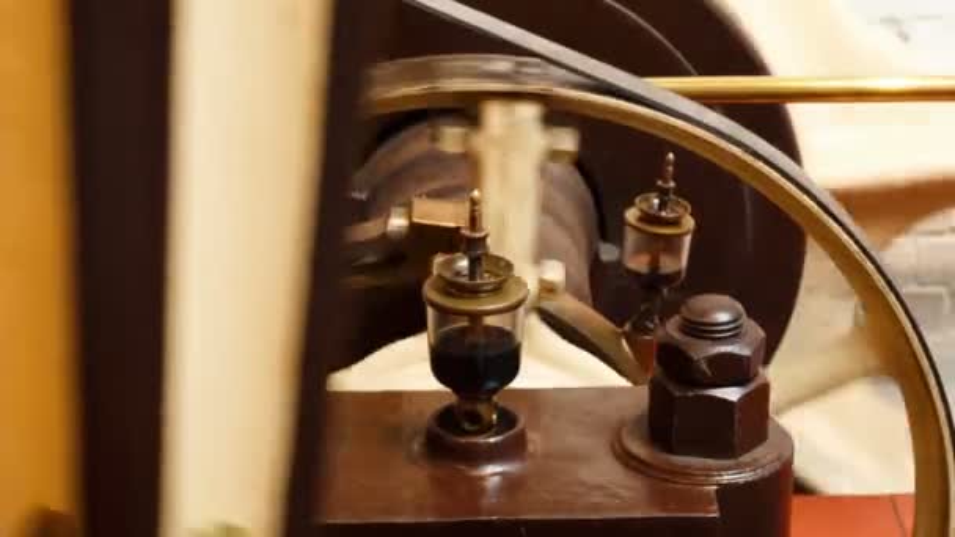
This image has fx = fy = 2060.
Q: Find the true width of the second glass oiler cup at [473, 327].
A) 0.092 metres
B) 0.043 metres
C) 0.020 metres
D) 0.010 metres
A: B
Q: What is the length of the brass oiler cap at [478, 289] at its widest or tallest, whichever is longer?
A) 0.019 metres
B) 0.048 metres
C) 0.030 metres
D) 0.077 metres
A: B
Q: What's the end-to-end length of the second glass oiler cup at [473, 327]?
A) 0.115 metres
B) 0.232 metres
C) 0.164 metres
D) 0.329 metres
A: A
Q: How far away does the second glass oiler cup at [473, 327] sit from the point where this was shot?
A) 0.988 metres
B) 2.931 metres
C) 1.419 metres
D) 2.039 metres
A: A
